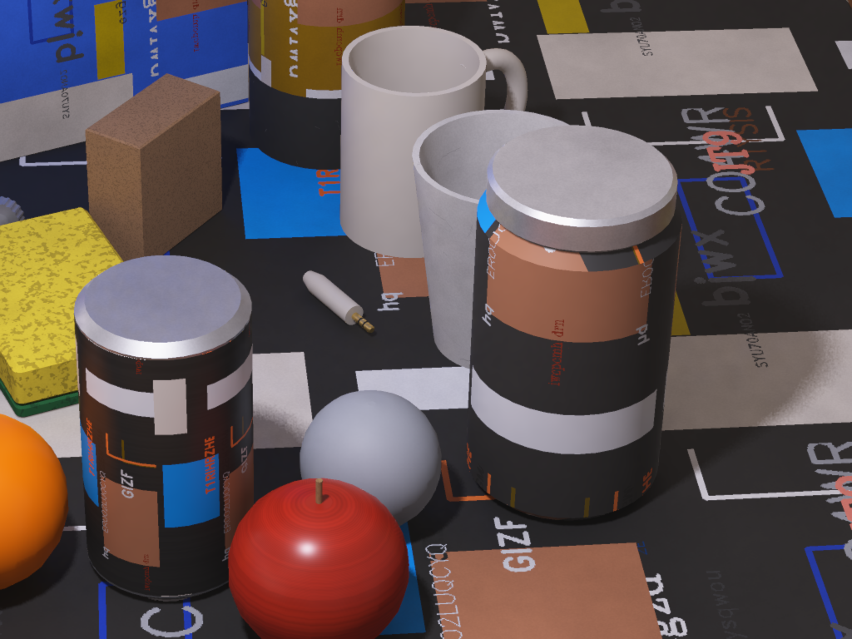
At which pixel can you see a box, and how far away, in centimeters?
(156,166), 120.8 centimeters

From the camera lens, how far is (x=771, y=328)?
1204mm

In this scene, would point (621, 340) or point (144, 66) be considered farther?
point (144, 66)

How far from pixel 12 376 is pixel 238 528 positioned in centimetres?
16.7

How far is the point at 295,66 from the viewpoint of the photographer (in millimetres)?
1276

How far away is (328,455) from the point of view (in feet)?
3.431

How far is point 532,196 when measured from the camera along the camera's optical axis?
1016 mm

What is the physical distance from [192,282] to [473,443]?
15.2cm

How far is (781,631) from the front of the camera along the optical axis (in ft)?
3.394

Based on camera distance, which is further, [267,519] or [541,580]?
[541,580]

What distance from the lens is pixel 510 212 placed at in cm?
101.5

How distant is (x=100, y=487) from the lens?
1016mm

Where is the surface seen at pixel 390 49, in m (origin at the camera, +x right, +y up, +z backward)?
(-0.017, 0.126, -1.250)

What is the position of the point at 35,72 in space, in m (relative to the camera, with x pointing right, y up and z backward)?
(-0.188, 0.119, -1.285)

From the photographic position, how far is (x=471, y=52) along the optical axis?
4.051 ft

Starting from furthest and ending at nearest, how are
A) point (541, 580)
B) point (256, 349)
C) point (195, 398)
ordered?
point (256, 349)
point (541, 580)
point (195, 398)

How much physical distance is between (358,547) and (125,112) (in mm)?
315

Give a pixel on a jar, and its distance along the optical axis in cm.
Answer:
(572, 321), 102.4 cm

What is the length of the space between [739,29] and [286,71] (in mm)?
285
